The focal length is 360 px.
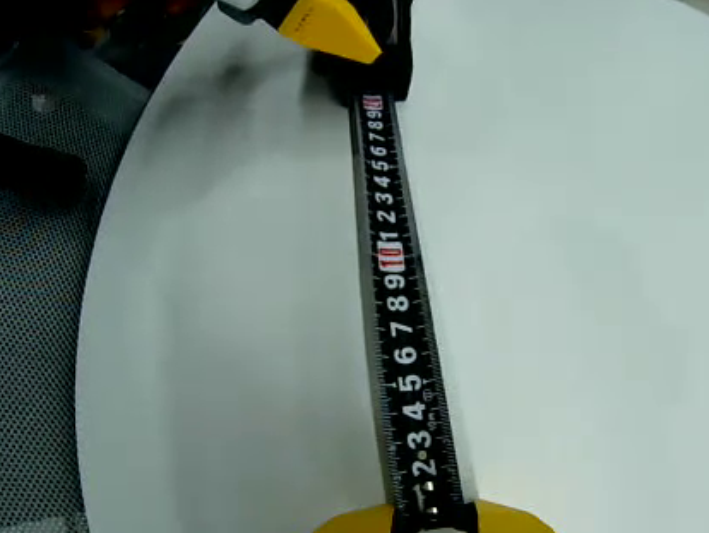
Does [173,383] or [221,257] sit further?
[221,257]

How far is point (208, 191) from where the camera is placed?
19.6 centimetres

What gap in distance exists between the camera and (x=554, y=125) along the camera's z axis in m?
0.177

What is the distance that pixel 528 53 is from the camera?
0.693 feet

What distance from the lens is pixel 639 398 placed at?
11.0 cm

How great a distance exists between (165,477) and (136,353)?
0.208ft

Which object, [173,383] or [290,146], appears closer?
[173,383]

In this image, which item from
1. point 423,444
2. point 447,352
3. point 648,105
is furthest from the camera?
point 648,105

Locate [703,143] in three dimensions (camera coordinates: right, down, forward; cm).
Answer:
(24.1, -10.8, 16.2)

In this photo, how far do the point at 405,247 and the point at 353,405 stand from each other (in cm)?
6.4

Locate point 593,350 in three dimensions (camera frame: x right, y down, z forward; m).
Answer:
(0.098, 0.033, 0.124)

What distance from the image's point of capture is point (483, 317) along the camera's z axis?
138 mm

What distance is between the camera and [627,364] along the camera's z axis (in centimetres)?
11.8

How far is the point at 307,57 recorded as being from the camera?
0.241m

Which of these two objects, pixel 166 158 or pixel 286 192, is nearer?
pixel 286 192

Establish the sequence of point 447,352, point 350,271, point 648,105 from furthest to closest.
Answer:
1. point 648,105
2. point 350,271
3. point 447,352

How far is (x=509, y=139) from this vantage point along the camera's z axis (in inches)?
6.91

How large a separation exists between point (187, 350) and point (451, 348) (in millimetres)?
121

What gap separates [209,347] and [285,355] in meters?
0.039

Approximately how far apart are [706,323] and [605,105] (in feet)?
0.503

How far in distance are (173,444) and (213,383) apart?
3.7 cm

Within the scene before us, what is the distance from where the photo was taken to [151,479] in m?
0.134

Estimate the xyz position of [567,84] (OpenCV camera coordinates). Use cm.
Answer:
(13.3, -13.1, 19.3)
